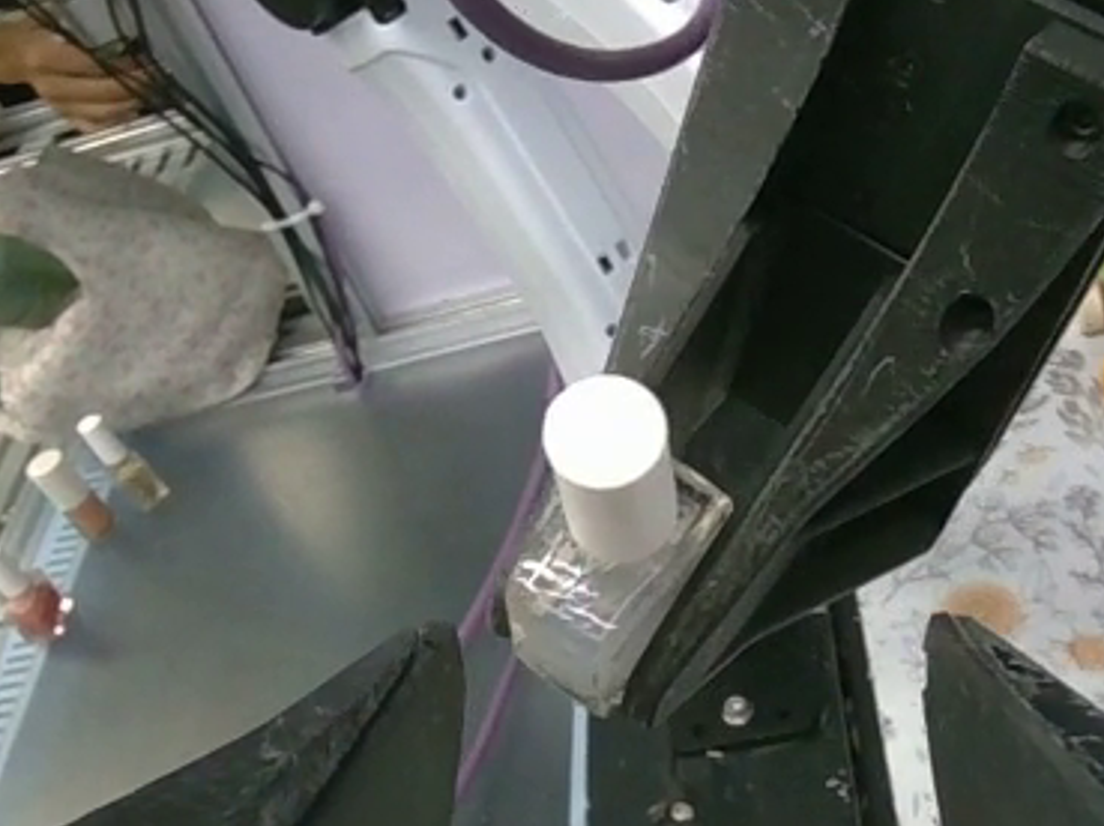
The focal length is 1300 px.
### Would a block dropped immediately to the image-right of the nail-polish bottle at column 37, row 609 crowd the space between the nail-polish bottle at column 37, row 609 and the white cap at column 602, row 420?
yes

### In the camera's image, would moving the white cap at column 602, row 420 straight to the right head it toward the nail-polish bottle at column 37, row 609?
no

### Is it correct to say that the nail-polish bottle at column 37, row 609 sits nearer to the camera than the white cap at column 602, row 420?
no

### If the nail-polish bottle at column 37, row 609 and the white cap at column 602, row 420 were slid sideways until both sat on one line of sight from the camera, which would block the view of the other, the white cap at column 602, row 420 or the nail-polish bottle at column 37, row 609?
the white cap

